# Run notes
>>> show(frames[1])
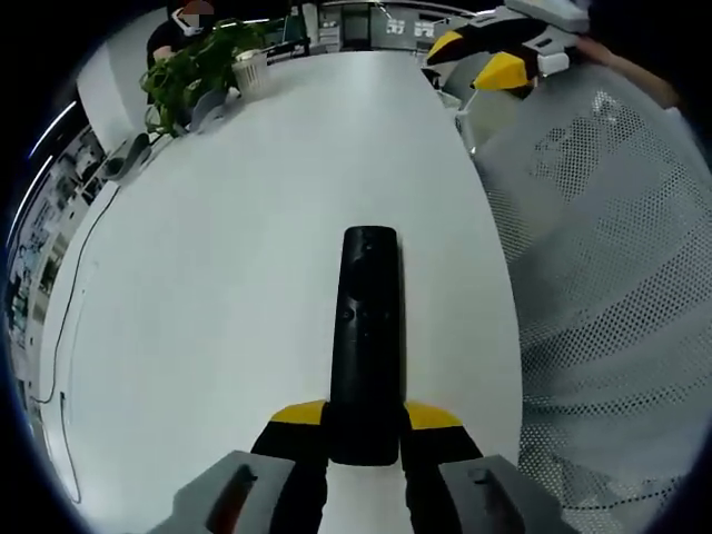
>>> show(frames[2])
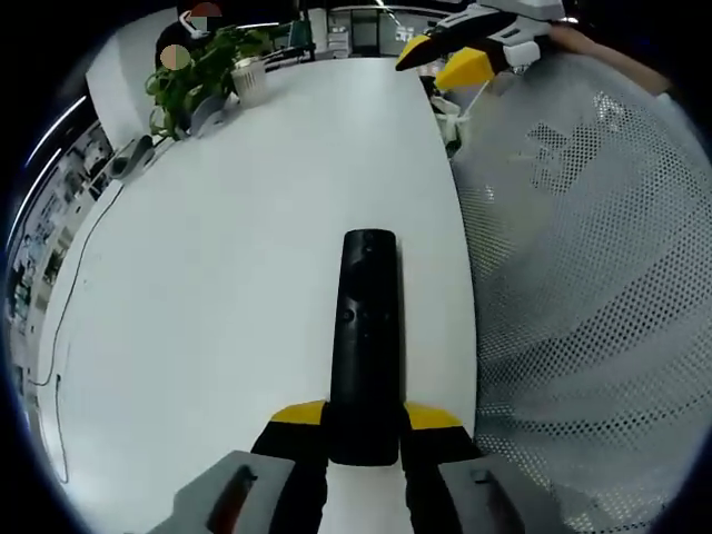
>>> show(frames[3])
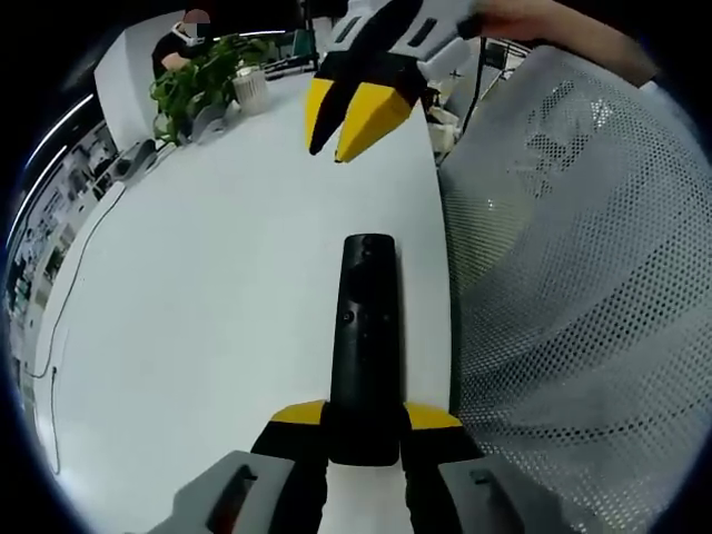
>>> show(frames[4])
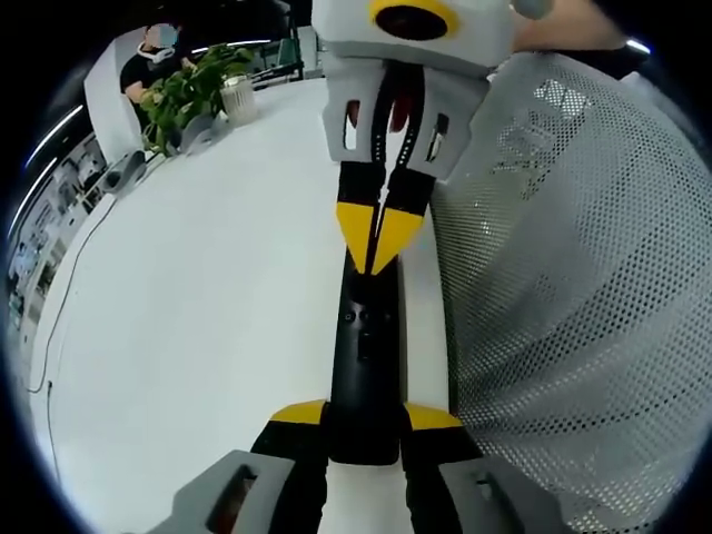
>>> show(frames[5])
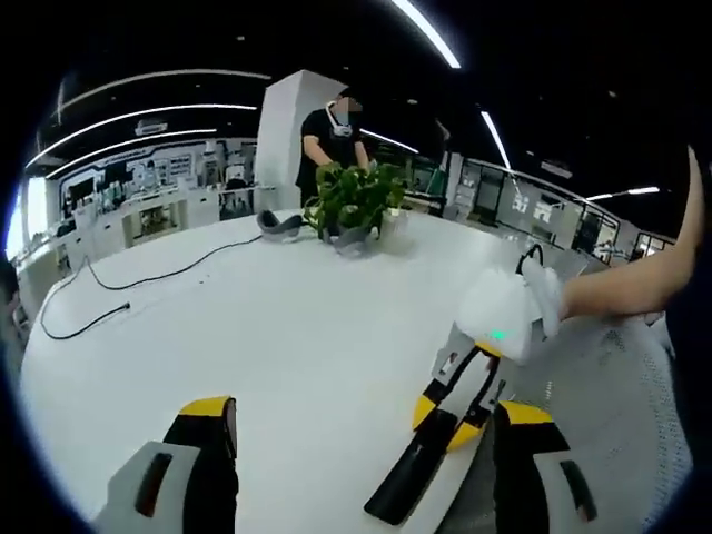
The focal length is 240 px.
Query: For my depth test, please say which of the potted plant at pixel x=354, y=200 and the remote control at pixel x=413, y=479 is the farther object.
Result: potted plant
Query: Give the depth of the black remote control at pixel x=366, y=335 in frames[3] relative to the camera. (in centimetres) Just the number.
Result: 12.7
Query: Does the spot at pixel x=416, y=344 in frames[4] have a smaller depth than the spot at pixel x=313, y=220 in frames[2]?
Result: yes
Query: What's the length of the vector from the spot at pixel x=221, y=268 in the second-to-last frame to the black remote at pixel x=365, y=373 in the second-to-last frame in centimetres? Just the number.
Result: 15.3
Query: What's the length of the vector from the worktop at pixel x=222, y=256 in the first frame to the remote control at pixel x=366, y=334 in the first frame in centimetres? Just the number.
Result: 14.4
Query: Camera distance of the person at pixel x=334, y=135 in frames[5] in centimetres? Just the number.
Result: 126.8
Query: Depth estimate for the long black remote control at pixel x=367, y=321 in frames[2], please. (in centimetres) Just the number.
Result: 12.8
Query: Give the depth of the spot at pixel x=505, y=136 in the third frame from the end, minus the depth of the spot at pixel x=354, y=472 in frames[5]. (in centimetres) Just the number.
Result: -3.4
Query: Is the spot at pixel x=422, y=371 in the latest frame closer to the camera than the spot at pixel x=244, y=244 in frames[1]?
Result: no
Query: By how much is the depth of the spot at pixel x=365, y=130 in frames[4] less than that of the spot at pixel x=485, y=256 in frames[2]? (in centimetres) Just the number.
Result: 7.9
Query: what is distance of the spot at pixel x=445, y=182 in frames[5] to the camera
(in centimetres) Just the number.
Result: 173.5
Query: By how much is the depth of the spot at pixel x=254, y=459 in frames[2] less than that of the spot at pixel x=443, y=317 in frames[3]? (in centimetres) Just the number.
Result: 10.2
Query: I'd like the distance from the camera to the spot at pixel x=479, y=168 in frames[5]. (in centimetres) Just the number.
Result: 521.5
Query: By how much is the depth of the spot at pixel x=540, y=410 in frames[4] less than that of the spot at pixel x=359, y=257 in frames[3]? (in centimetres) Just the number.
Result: 6.0
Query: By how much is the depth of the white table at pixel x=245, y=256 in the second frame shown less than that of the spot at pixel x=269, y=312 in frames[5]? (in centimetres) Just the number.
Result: 21.5
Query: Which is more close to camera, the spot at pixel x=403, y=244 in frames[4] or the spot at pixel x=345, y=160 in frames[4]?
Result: spot at pixel x=345, y=160 in frames[4]
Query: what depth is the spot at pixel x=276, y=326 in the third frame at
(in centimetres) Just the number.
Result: 15.1
